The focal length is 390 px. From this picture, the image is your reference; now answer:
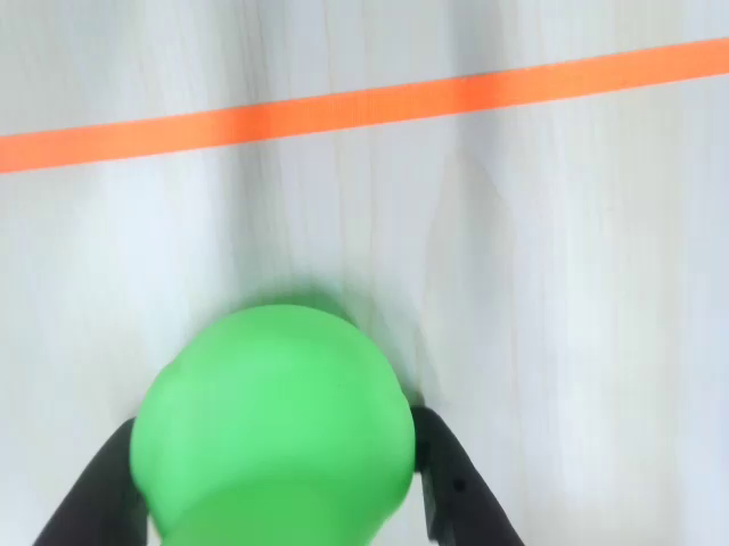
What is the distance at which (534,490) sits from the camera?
11.5 cm

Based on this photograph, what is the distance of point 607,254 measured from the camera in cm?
11.0

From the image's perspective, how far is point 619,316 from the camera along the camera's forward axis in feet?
0.37

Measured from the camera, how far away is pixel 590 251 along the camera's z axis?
11.0 centimetres

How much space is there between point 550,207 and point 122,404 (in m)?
0.13

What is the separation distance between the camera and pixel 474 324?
0.11 m

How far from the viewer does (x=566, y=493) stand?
0.378ft

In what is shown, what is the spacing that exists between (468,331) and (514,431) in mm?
32

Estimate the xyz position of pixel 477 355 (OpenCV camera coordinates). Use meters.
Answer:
(0.042, 0.016, 0.114)

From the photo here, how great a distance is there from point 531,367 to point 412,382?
0.03 m

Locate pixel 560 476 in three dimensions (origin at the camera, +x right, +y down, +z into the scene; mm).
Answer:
(66, 51, 115)

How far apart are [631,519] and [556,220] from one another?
9.1cm

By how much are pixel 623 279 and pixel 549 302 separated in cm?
2.1

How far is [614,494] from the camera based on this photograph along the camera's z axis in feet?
0.38

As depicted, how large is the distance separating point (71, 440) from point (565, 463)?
13.8 centimetres

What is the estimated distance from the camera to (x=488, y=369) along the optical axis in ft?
0.37

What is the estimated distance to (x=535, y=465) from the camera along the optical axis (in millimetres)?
115

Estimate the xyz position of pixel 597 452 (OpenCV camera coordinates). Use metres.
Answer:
(0.076, 0.044, 0.114)
